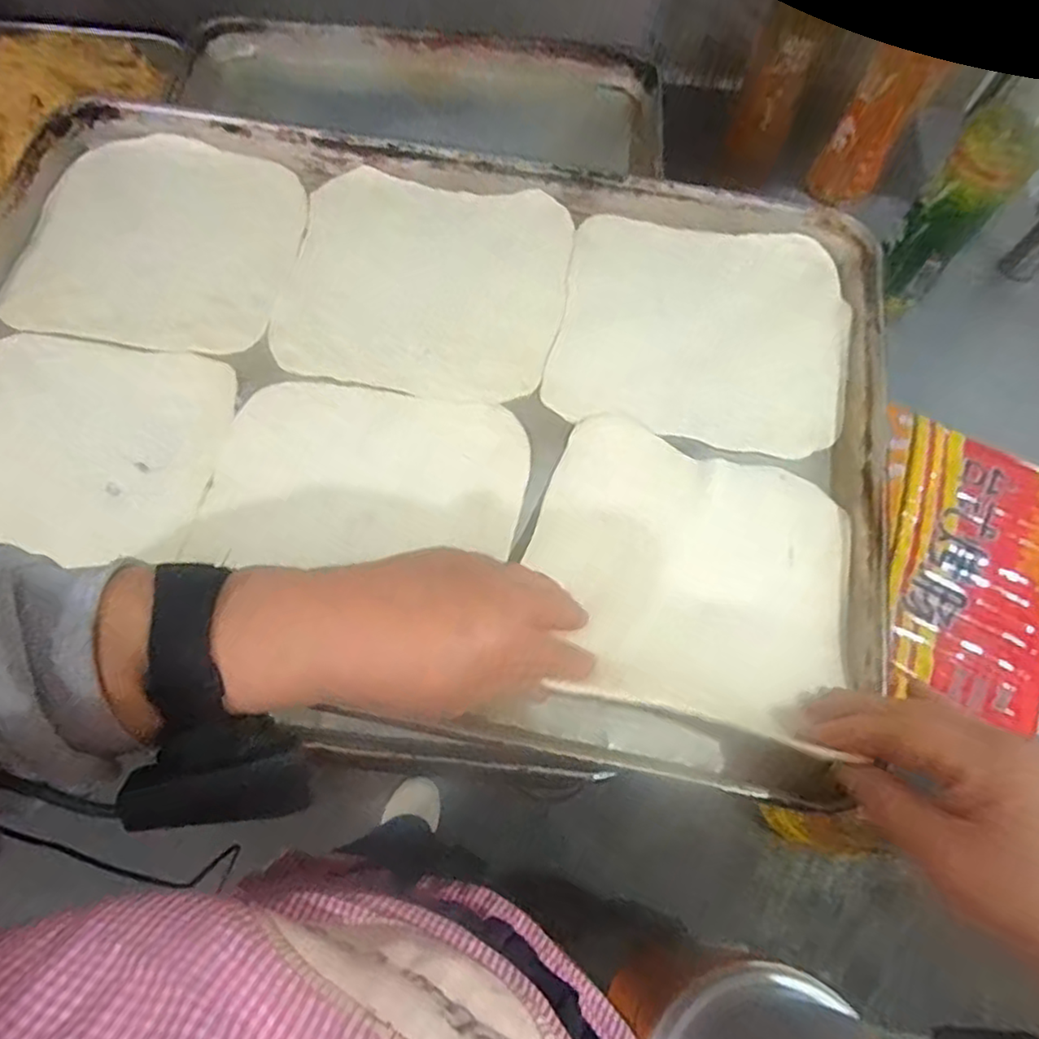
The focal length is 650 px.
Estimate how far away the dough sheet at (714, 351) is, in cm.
43.8
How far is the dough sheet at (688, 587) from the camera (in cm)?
37.0
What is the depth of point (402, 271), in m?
0.452
